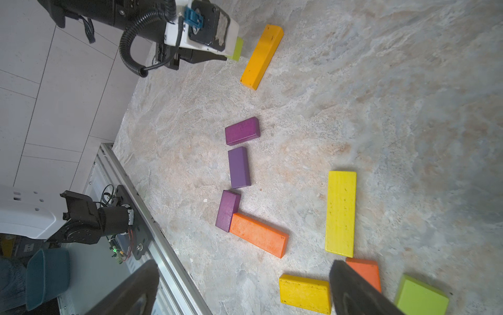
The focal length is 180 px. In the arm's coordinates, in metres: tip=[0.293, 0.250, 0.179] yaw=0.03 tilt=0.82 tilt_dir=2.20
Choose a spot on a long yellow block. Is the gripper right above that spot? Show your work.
Long yellow block: pixel (302, 292)
Spot straight below the gripper: (309, 228)
Offset right in the image ≈ -0.009 m
Offset up in the image ≈ -0.070 m
Image right, in the arm's axes = (cos(yaw), sin(yaw)) = (cos(0.03), sin(0.03)) = (1.000, 0.030)
Image up, in the arm's axes = (-sin(yaw), cos(yaw)) = (-0.030, 1.000)
Move = offset right × image right + offset up × image up = -0.009 × (1.000, 0.030) + (-0.070) × (-0.030, 1.000) = (-0.007, -0.070) m
New position = tip + move = (0.293, 0.250) + (-0.007, -0.070) = (0.286, 0.180) m
Distance to move = √((-0.007)² + (-0.070)²) = 0.070 m
Lined up (within 0.02 m)? 0.070 ≥ 0.02, so no
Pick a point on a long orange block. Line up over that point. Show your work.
Long orange block: pixel (264, 236)
Spot straight below the gripper: (309, 228)
Offset right in the image ≈ -0.060 m
Offset up in the image ≈ -0.013 m
Image right, in the arm's axes = (cos(yaw), sin(yaw)) = (cos(0.03), sin(0.03)) = (1.000, 0.030)
Image up, in the arm's axes = (-sin(yaw), cos(yaw)) = (-0.030, 1.000)
Move = offset right × image right + offset up × image up = -0.060 × (1.000, 0.030) + (-0.013) × (-0.030, 1.000) = (-0.060, -0.015) m
New position = tip + move = (0.293, 0.250) + (-0.060, -0.015) = (0.233, 0.235) m
Distance to move = √((-0.060)² + (-0.015)²) = 0.062 m
Lined up already (within 0.02 m)? 0.062 ≥ 0.02, so no
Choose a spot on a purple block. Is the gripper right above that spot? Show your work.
Purple block: pixel (243, 131)
Spot straight below the gripper: (309, 228)
Offset right in the image ≈ -0.094 m
Offset up in the image ≈ 0.139 m
Image right, in the arm's axes = (cos(yaw), sin(yaw)) = (cos(0.03), sin(0.03)) = (1.000, 0.030)
Image up, in the arm's axes = (-sin(yaw), cos(yaw)) = (-0.030, 1.000)
Move = offset right × image right + offset up × image up = -0.094 × (1.000, 0.030) + 0.139 × (-0.030, 1.000) = (-0.098, 0.136) m
New position = tip + move = (0.293, 0.250) + (-0.098, 0.136) = (0.195, 0.386) m
Distance to move = √((-0.098)² + 0.136²) = 0.168 m
Lined up (within 0.02 m)? 0.168 ≥ 0.02, so no
